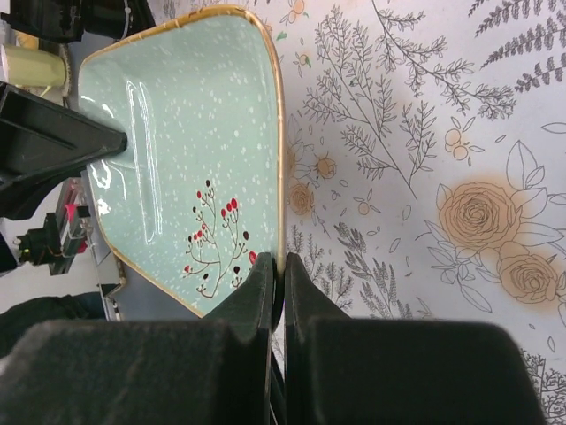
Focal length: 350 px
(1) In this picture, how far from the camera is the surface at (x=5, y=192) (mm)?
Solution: 242 mm
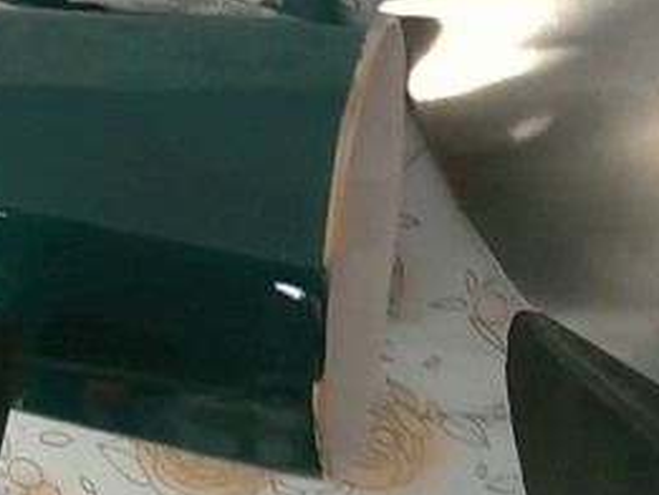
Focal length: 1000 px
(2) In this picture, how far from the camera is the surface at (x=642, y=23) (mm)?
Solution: 204 mm
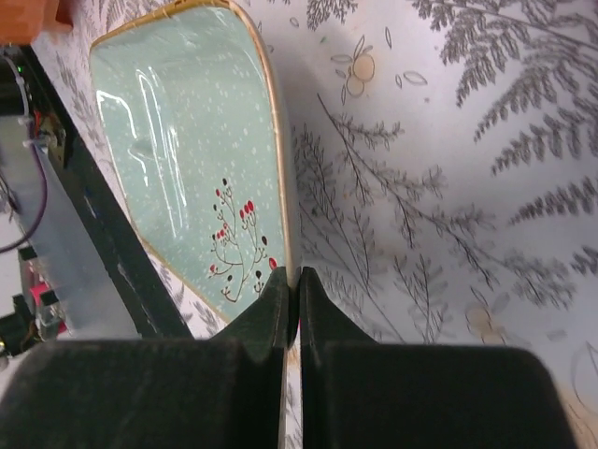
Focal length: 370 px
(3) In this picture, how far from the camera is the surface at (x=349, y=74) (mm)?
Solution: 147 mm
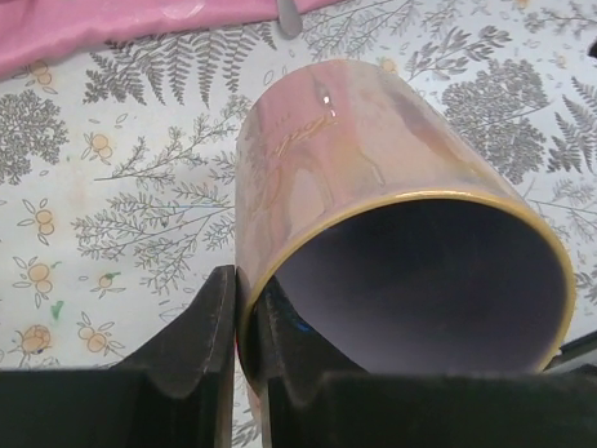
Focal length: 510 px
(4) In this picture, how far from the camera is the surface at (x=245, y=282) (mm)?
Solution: 124 mm
